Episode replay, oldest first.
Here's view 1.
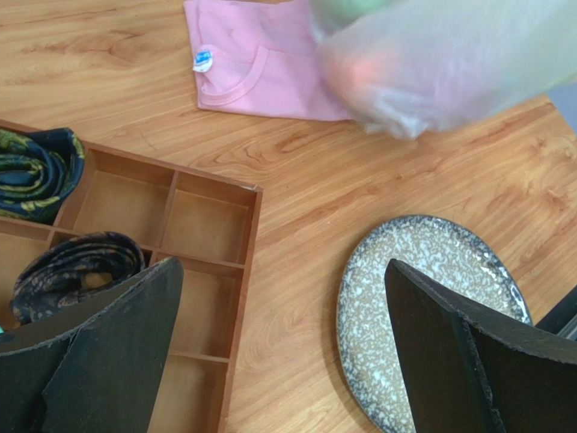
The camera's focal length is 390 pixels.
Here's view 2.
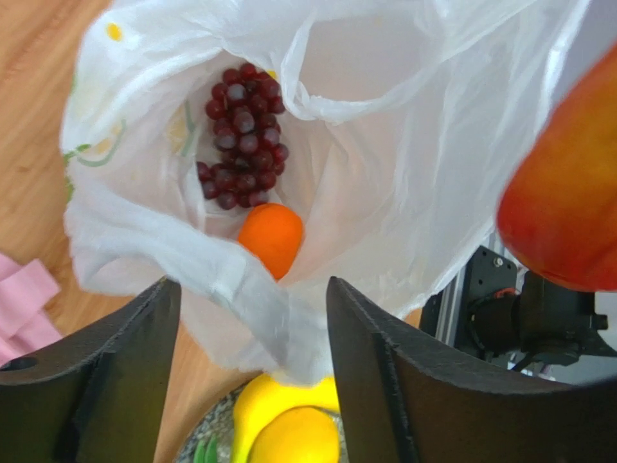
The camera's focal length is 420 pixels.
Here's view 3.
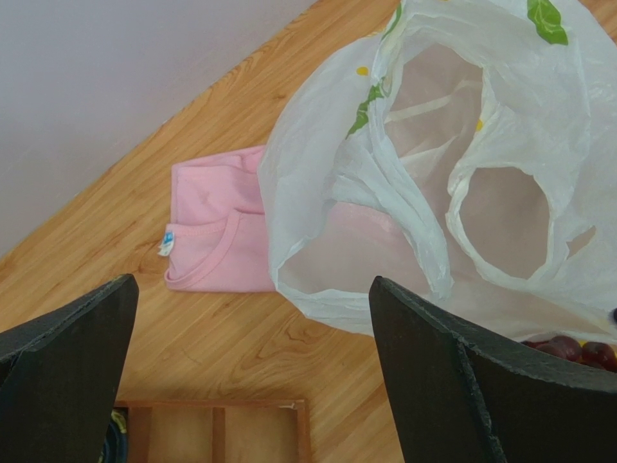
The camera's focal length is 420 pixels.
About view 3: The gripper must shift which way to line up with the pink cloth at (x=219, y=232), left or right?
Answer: left
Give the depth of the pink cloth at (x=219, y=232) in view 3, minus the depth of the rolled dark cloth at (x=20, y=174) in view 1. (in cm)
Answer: 15.3
